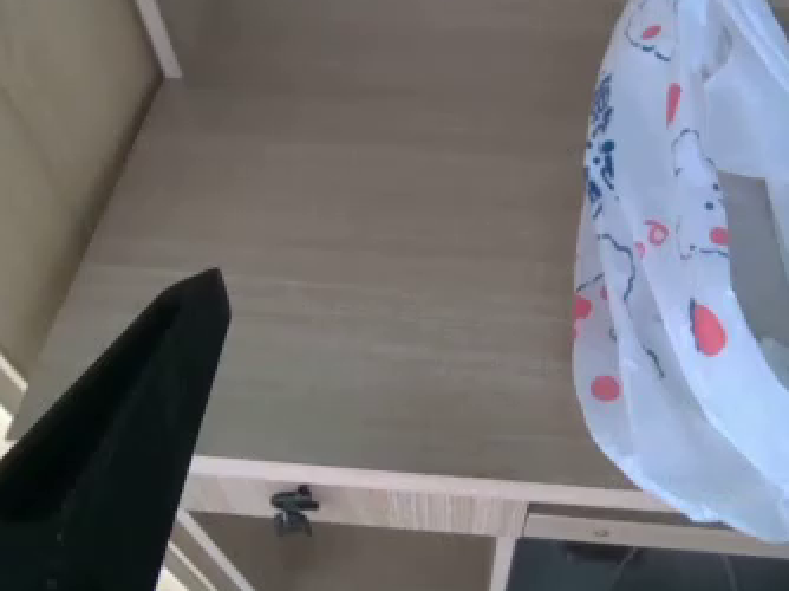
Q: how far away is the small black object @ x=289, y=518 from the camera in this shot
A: I'd say 49.8 cm.
